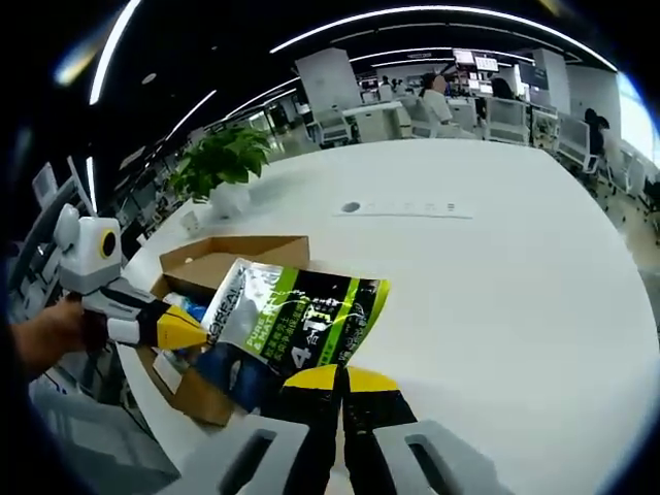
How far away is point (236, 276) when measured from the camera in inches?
7.47

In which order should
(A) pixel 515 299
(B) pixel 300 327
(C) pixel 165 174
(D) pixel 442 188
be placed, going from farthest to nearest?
1. (C) pixel 165 174
2. (D) pixel 442 188
3. (A) pixel 515 299
4. (B) pixel 300 327

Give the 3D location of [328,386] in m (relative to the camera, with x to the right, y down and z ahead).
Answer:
(-0.005, 0.050, 0.079)

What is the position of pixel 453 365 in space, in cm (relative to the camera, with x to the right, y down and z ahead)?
(11.7, 10.5, 18.8)

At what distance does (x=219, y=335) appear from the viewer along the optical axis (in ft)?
0.527

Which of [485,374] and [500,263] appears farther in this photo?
[500,263]

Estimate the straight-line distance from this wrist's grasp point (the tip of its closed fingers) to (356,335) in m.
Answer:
0.012

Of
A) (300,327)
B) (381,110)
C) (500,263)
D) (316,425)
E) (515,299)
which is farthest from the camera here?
(381,110)

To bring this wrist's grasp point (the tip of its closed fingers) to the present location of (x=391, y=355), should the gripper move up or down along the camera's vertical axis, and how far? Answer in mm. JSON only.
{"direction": "down", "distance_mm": 44}

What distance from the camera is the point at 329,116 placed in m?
2.640

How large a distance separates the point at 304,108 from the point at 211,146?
5.404 m

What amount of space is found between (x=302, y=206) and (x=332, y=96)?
5114 millimetres

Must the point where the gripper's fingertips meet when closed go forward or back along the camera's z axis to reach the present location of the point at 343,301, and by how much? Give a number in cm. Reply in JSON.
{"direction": "forward", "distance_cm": 1.9}

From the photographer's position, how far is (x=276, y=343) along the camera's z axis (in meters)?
0.144

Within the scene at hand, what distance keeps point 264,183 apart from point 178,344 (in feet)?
2.813

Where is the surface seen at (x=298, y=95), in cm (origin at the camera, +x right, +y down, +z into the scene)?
(-108.3, -431.5, 423.8)

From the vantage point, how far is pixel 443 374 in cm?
18.4

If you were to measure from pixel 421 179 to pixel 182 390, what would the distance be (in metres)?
0.599

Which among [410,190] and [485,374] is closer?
[485,374]

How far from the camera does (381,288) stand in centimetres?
14.2

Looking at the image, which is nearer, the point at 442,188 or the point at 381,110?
the point at 442,188

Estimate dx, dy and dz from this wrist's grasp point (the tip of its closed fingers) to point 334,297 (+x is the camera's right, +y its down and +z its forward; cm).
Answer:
(-1.6, -3.2, 2.4)

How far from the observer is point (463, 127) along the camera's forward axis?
192.9 centimetres

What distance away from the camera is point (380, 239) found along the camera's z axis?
1.198ft

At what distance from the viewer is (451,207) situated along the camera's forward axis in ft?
1.232

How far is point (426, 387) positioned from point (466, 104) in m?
3.157

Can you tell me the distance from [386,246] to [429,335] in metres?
0.168
